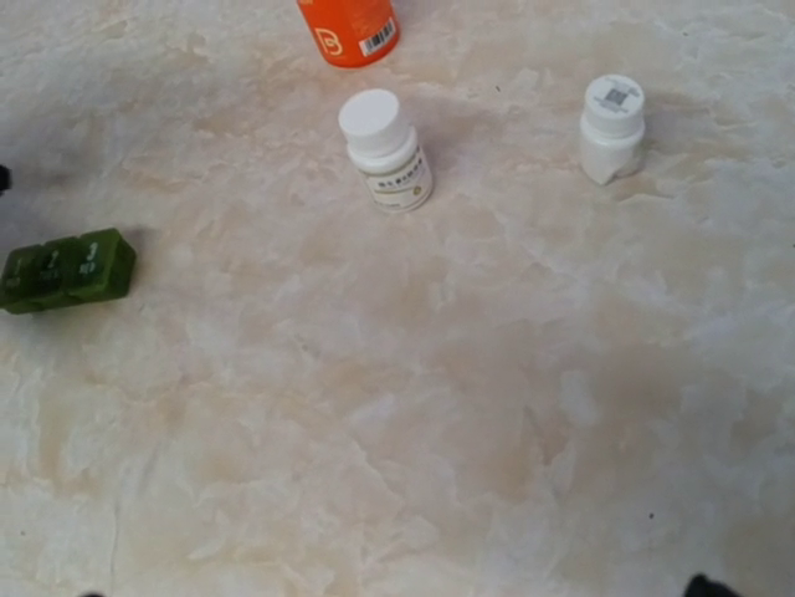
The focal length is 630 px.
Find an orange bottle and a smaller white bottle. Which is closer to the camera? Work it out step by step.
Orange bottle: pixel (354, 31), depth ≈ 35.7 cm
Smaller white bottle: pixel (385, 149), depth ≈ 28.1 cm
Comparison: 28.1 < 35.7
Answer: smaller white bottle
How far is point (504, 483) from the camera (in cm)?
24.4
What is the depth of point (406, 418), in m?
0.268
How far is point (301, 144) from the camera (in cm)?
36.4
